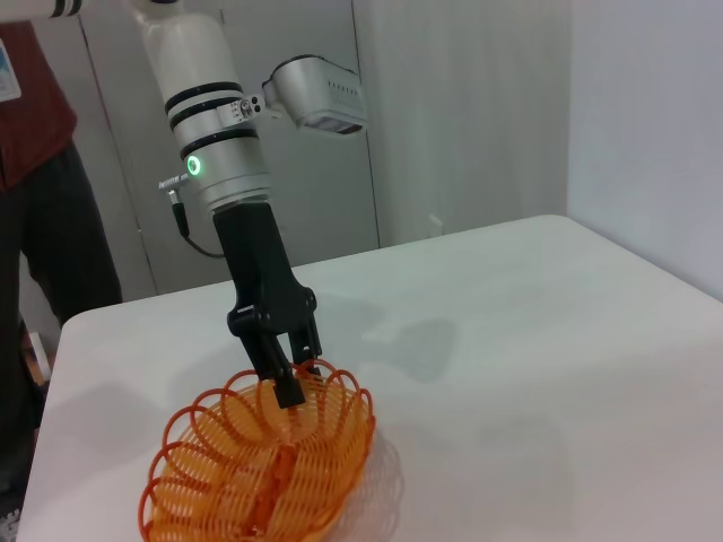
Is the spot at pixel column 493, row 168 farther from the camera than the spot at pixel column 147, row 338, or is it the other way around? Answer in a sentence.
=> The spot at pixel column 493, row 168 is further away.
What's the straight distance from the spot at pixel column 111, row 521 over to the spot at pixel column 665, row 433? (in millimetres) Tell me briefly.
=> Close to 384mm.
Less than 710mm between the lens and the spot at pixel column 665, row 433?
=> Yes
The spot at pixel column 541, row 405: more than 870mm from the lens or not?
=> No
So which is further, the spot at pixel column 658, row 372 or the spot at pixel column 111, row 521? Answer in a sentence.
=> The spot at pixel column 658, row 372, it's more distant.
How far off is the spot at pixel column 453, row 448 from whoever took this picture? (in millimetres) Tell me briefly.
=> Close to 490mm.
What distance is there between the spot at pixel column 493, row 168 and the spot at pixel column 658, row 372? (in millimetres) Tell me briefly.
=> Straight line: 615mm.
